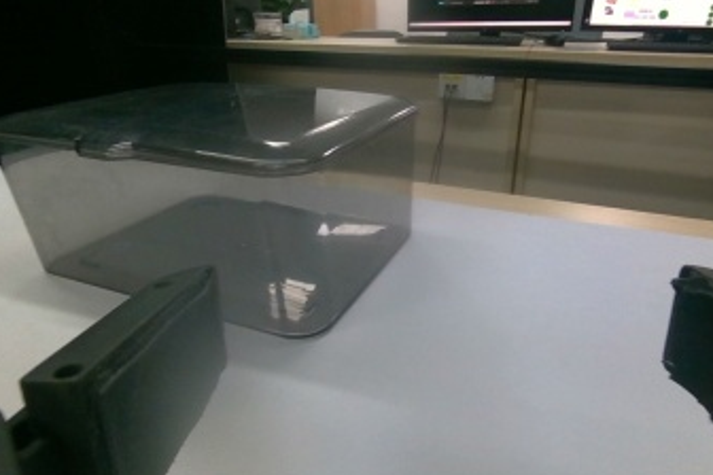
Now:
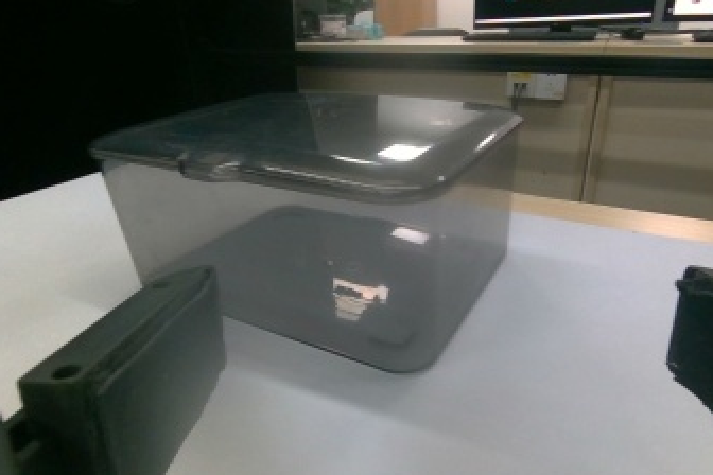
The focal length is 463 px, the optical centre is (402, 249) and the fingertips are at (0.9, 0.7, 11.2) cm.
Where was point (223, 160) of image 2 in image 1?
[118, 139]
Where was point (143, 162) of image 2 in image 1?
[38, 143]
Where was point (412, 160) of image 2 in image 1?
[302, 137]
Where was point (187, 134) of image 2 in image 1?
[87, 117]
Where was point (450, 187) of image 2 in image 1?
[338, 163]
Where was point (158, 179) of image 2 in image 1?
[55, 160]
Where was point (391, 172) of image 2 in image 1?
[279, 148]
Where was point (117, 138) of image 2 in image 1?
[12, 121]
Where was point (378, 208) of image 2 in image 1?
[265, 183]
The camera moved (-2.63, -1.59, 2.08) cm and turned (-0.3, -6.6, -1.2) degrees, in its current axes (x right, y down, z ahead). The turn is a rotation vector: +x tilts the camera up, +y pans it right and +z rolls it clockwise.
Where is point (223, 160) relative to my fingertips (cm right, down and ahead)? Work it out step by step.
Match in image 1: (118, 139)
Lens distortion: small
Without the rotation = (118, 139) rotated by (0.3, 6.6, 1.2) degrees = (189, 138)
Parallax in x = 189 − 223 = -34 px
Pixels from centre = 189 − 402 = -213 px
Depth = (focal length × move right − pixels from centre × move ahead) ÷ parallax = (463 × (-2.63) − (-213) × 2.08) ÷ (-34) = (-1217.69 − (-443.04)) ÷ (-34) = -774.65 ÷ (-34) = 22.8 cm
Right of the camera = (x − centre x) × depth ÷ focal length = (223 − 402) × 22.8 ÷ 463 = -8.8 cm
Down from the camera = (y − centre y) × depth ÷ focal length = (160 − 249) × 22.8 ÷ 463 = -4.4 cm
From the fingertips = (right, down, depth) − fingertips = (-8.8, -4.4, 22.8) − (0.9, 0.7, 11.2) = (-9.7, -5.1, 11.6) cm
If I closed now, would that point be between the fingertips? no
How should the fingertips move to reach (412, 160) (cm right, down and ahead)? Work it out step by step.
Match in image 1: (302, 137)
Lens distortion: small
Without the rotation = (302, 137) rotated by (0.3, 6.6, 1.2) degrees = (359, 135)
Parallax in x = 359 − 412 = -53 px
Pixels from centre = 359 − 402 = -43 px
Depth = (focal length × move right − pixels from centre × move ahead) ÷ parallax = (463 × (-2.63) − (-43) × 2.08) ÷ (-53) = (-1217.69 − (-89.44)) ÷ (-53) = -1128.25 ÷ (-53) = 21.3 cm
Right of the camera = (x − centre x) × depth ÷ focal length = (412 − 402) × 21.3 ÷ 463 = 0.5 cm
Down from the camera = (y − centre y) × depth ÷ focal length = (160 − 249) × 21.3 ÷ 463 = -4.1 cm
From the fingertips = (right, down, depth) − fingertips = (0.5, -4.1, 21.3) − (0.9, 0.7, 11.2) = (-0.4, -4.8, 10.1) cm
If I closed now, would that point be between the fingertips? no
